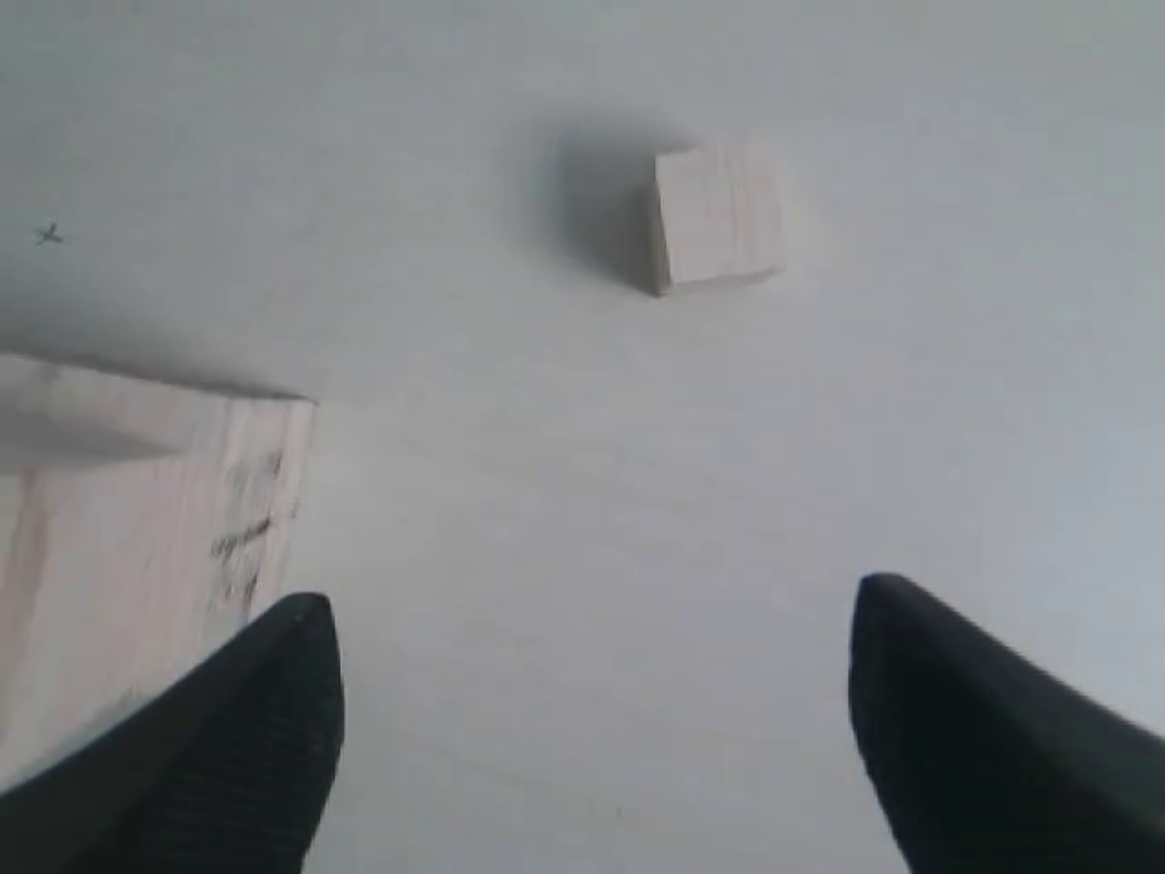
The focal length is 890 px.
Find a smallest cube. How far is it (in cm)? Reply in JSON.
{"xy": [714, 199], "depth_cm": 28.6}
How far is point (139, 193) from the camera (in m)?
0.319
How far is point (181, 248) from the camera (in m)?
0.319
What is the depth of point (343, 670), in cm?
31.7
